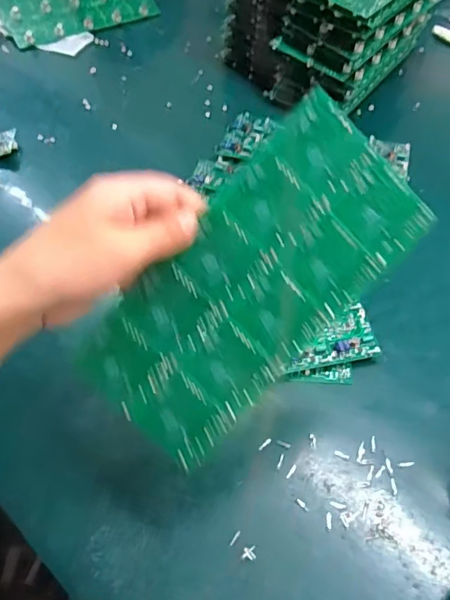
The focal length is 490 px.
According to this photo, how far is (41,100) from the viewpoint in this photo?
2.339ft

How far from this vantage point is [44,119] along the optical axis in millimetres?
688

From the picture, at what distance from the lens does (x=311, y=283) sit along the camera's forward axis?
312 mm

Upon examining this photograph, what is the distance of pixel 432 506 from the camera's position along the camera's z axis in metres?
0.369

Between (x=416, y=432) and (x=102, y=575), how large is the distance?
27.7 centimetres

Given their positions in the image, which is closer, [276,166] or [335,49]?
[276,166]

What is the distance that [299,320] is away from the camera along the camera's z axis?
314 mm

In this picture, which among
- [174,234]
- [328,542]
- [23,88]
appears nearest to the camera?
[174,234]

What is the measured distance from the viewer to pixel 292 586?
13.07 inches

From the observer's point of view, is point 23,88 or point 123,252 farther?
point 23,88

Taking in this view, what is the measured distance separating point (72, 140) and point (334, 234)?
0.472m

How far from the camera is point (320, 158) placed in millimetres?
309

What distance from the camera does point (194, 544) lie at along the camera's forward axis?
1.148ft

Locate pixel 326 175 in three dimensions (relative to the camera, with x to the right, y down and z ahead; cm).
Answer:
(6.2, -7.4, 30.9)

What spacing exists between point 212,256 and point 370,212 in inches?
4.02

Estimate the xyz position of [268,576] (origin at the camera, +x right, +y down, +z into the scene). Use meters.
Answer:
(0.032, 0.203, 0.336)

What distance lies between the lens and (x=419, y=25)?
2.484 ft

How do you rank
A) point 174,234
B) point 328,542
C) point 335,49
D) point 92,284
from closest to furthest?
point 92,284 < point 174,234 < point 328,542 < point 335,49

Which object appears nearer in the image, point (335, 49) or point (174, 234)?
point (174, 234)

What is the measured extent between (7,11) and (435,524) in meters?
0.911

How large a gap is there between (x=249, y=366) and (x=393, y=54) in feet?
2.004

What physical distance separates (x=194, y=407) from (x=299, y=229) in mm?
131

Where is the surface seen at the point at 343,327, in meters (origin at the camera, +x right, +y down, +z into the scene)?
(0.113, 0.027, 0.460)
